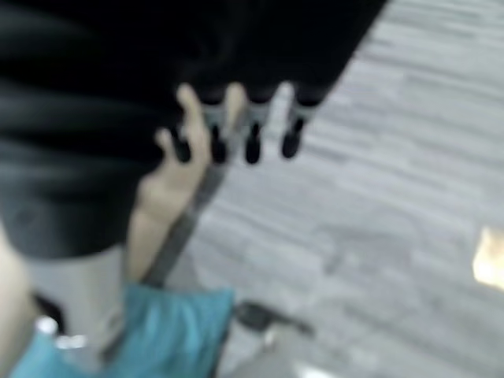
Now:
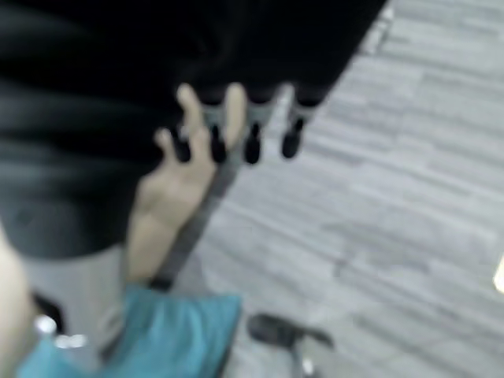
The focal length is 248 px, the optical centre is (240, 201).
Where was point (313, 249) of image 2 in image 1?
[302, 243]
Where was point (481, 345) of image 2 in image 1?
[461, 332]
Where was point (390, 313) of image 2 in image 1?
[375, 303]
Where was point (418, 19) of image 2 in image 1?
[401, 22]
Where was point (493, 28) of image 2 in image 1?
[472, 31]
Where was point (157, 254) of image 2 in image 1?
[149, 251]
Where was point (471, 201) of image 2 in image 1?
[450, 196]
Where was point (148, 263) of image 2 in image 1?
[141, 260]
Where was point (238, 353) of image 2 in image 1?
[230, 345]
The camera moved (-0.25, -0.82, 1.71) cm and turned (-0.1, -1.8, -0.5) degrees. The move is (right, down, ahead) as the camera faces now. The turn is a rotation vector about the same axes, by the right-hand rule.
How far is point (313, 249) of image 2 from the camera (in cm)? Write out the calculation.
Match in image 1: (302, 243)
Lens distortion: small
Without the rotation = (302, 243) rotated by (0.1, 1.8, 0.5) degrees = (310, 243)
Disparity in y = 243 − 249 = -6 px, too small to triangulate
Depth by eye ≈ 59.8 cm
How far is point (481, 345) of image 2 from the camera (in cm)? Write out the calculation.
Match in image 1: (461, 332)
Lens distortion: small
Without the rotation = (461, 332) rotated by (0.1, 1.8, 0.5) degrees = (474, 337)
Disparity in y = 337 − 345 = -8 px, too small to triangulate
Depth by eye ≈ 48.4 cm
